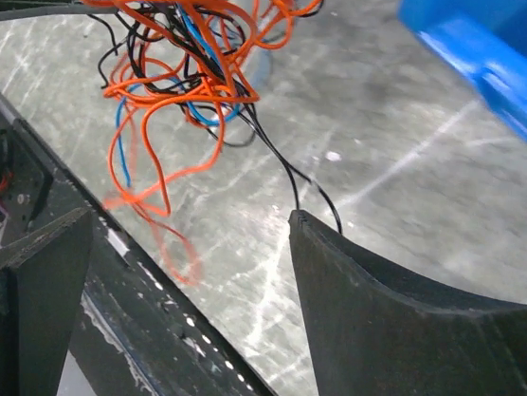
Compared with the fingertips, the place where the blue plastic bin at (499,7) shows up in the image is higher.
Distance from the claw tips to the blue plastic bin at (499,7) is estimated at 151 mm.
